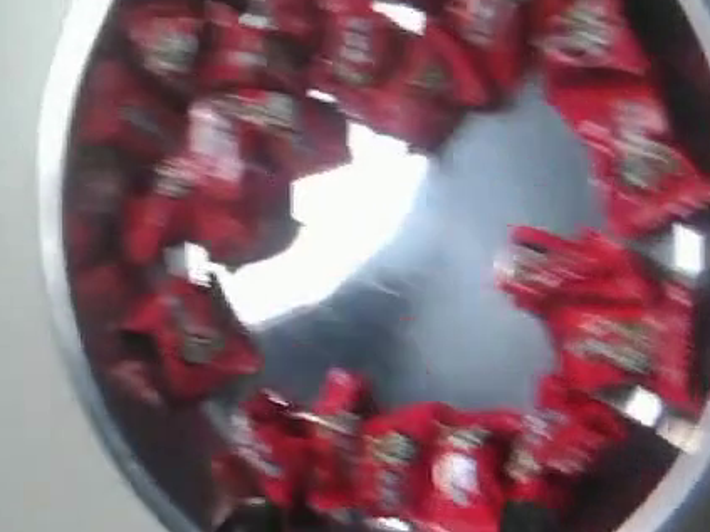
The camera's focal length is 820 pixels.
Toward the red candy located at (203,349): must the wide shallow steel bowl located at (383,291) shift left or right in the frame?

Left

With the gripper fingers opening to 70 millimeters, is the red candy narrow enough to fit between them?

Yes

